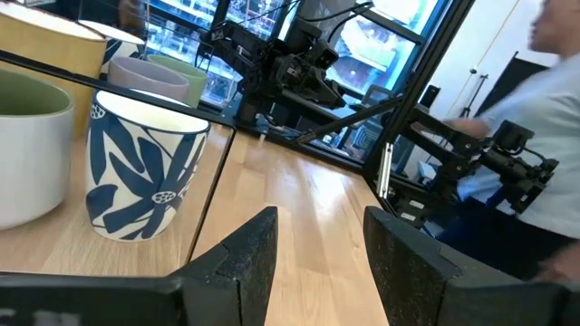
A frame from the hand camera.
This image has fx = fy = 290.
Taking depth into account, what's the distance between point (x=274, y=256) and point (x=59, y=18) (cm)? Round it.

38

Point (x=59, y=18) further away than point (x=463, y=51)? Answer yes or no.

No.

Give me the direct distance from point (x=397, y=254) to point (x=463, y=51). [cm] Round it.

411

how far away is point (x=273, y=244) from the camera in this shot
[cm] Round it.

9

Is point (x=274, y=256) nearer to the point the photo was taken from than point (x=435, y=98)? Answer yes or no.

Yes.

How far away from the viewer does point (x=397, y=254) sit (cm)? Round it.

8

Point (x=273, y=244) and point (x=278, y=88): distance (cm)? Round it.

66

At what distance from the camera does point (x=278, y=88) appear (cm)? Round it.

71

